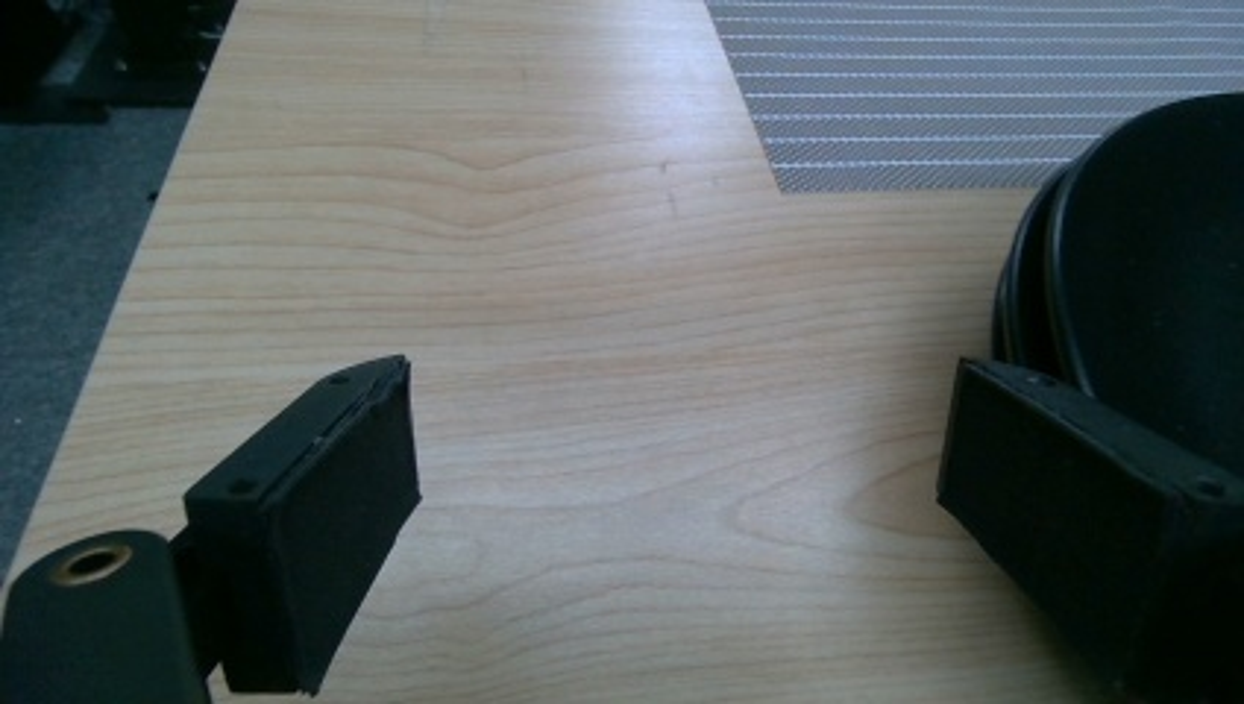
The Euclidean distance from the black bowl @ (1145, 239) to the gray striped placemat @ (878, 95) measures 11.8 cm.
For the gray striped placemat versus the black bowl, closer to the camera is the black bowl.
